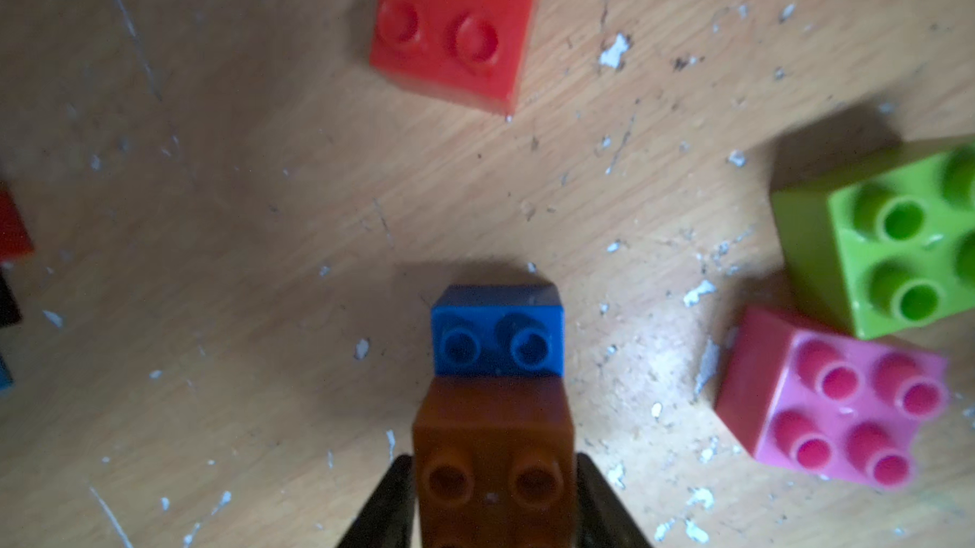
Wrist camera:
How far off is the orange brick located at x=492, y=504 from the hand's fingertips?
A: 3 centimetres
B: 2 centimetres
B

How far off is the blue brick located at x=497, y=339 from the hand's fingertips?
A: 6 centimetres
B: 4 centimetres
B

